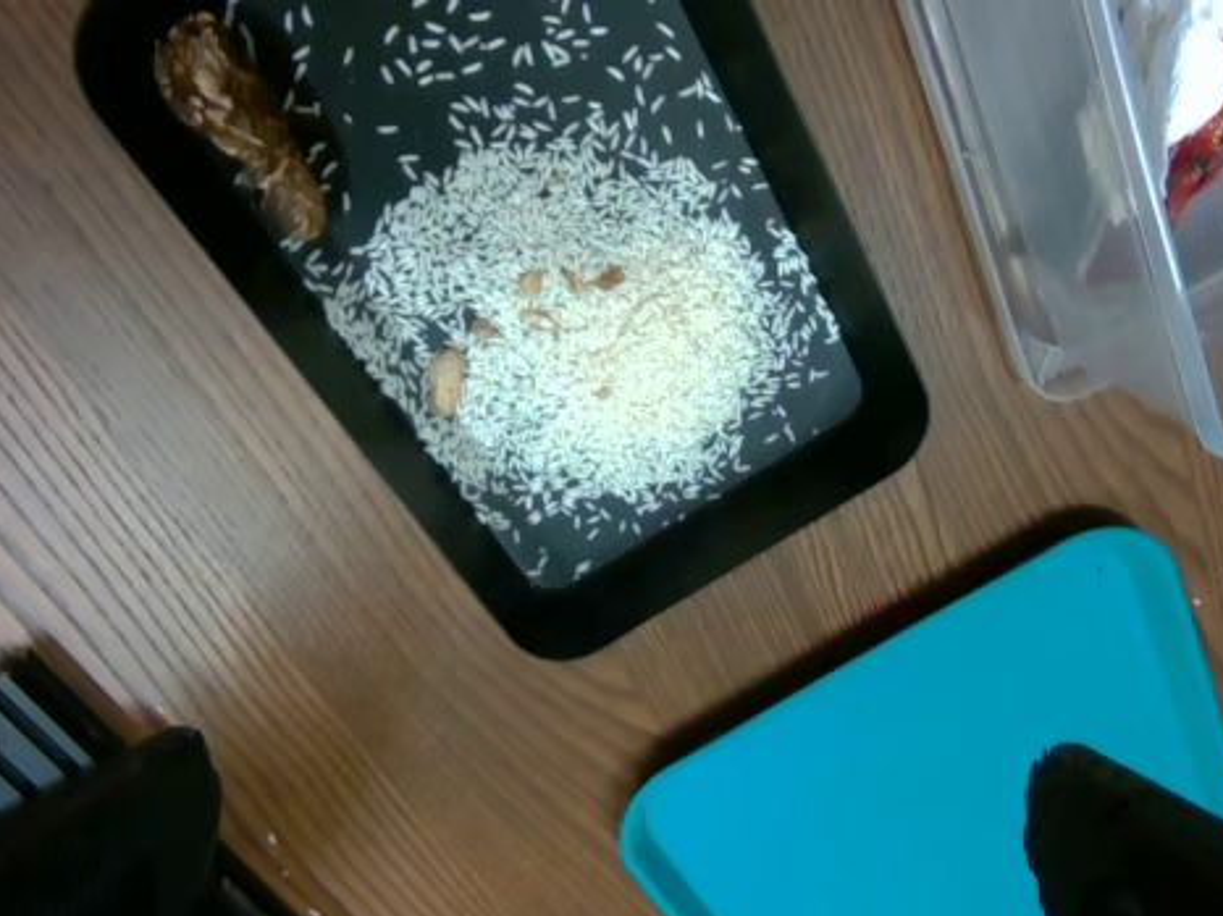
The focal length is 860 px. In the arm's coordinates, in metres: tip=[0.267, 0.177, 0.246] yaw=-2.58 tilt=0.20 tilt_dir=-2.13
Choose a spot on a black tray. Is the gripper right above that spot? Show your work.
Black tray: at (562, 620)
Where the gripper would land: (510, 332)
Offset right in the image: about 0.017 m
Offset up in the image: about -0.123 m
Image right, in the arm's axes = (cos(yaw), sin(yaw)) = (cos(-2.58), sin(-2.58)) = (-0.846, -0.533)
Image up, in the arm's axes = (-sin(yaw), cos(yaw)) = (0.533, -0.846)
Move = offset right * image right + offset up * image up = 0.017 * (-0.846, -0.533) + (-0.123) * (0.533, -0.846) = (-0.080, 0.095) m
New position = tip + move = (0.267, 0.177) + (-0.080, 0.095) = (0.187, 0.272) m
Distance to move = sqrt((-0.080)^2 + 0.095^2) = 0.124 m
Lined up (within 0.02 m)? 0.124 >= 0.02, so no
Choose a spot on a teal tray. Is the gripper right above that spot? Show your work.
Teal tray: at (825, 830)
Where the gripper would land: (510, 332)
Offset right in the image: about 0.155 m
Offset up in the image: about -0.272 m
Image right, in the arm's axes = (cos(yaw), sin(yaw)) = (cos(-2.58), sin(-2.58)) = (-0.846, -0.533)
Image up, in the arm's axes = (-sin(yaw), cos(yaw)) = (0.533, -0.846)
Move = offset right * image right + offset up * image up = 0.155 * (-0.846, -0.533) + (-0.272) * (0.533, -0.846) = (-0.276, 0.147) m
New position = tip + move = (0.267, 0.177) + (-0.276, 0.147) = (-0.009, 0.324) m
Distance to move = sqrt((-0.276)^2 + 0.147^2) = 0.313 m
Lined up (within 0.02 m)? 0.313 >= 0.02, so no
